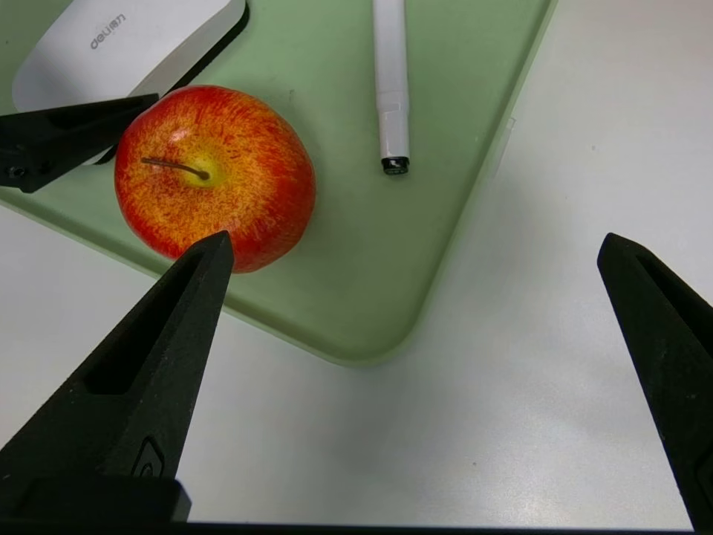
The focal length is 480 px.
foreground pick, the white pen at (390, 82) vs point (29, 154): point (29, 154)
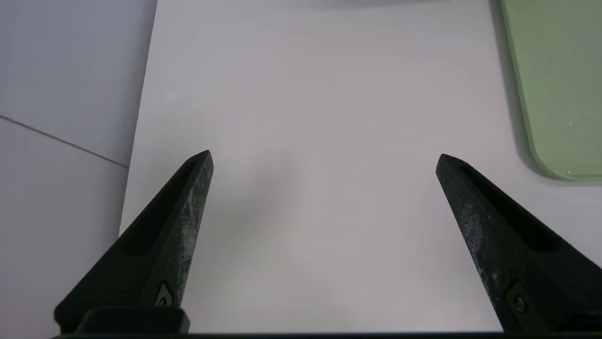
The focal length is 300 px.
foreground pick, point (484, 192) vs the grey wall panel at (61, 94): point (484, 192)
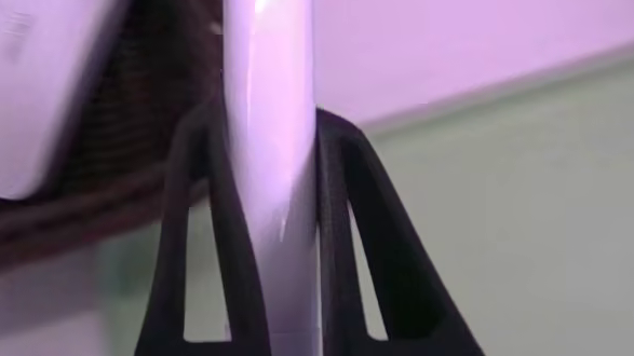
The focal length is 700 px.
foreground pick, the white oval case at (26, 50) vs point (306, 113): point (306, 113)
